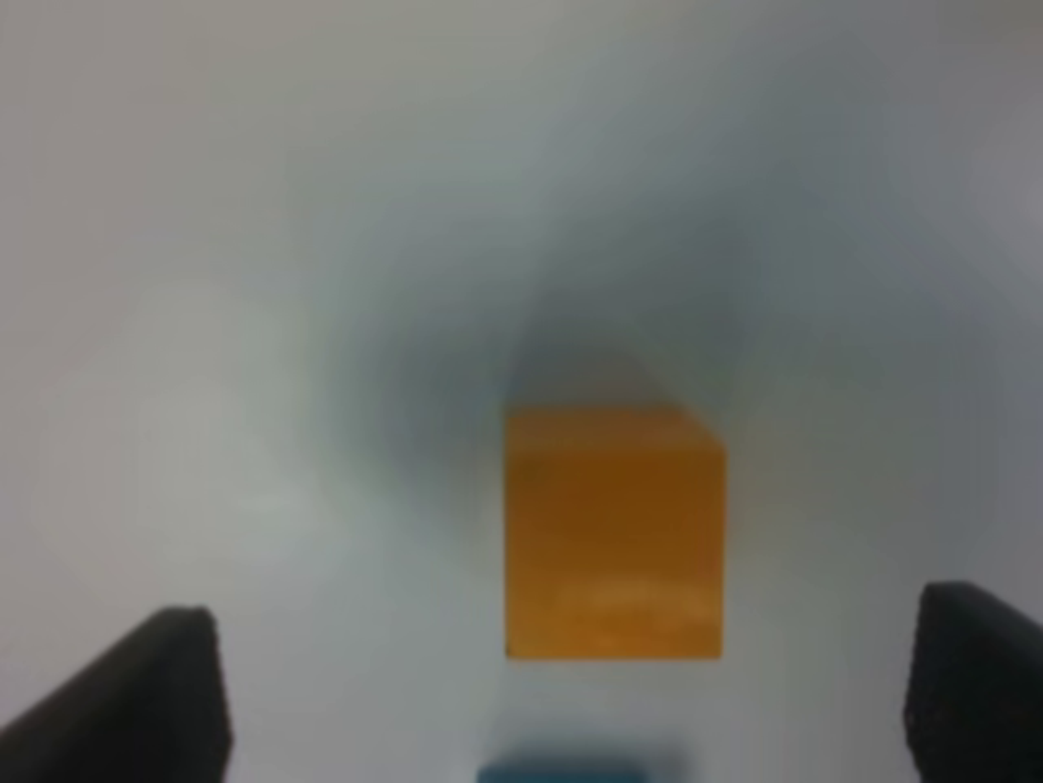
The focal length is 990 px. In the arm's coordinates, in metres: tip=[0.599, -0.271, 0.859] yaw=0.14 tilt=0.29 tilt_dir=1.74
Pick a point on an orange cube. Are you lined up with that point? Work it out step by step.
Orange cube: at (615, 532)
Where the gripper would land: (530, 519)
Error right in the image ≈ 0.016 m
Error up in the image ≈ -0.002 m
Image right, in the arm's axes = (cos(yaw), sin(yaw)) = (cos(0.14), sin(0.14)) = (0.990, 0.140)
Image up, in the arm's axes = (-sin(yaw), cos(yaw)) = (-0.140, 0.990)
Move = error right × image right + error up × image up = 0.016 × (0.990, 0.140) + (-0.002) × (-0.140, 0.990) = (0.016, 0.000) m
New position = tip + move = (0.599, -0.271) + (0.016, 0.000) = (0.615, -0.271) m
Length of the move = √(0.016² + 0.000²) = 0.016 m
Lined up (within 0.02 m)? 0.016 < 0.02, so yes
